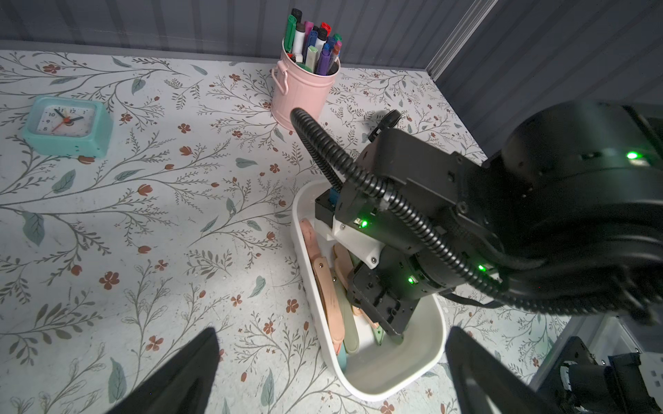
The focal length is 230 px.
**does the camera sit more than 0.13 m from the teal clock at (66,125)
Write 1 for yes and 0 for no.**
1

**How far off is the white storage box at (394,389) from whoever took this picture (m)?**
0.240

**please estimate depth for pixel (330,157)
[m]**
0.129

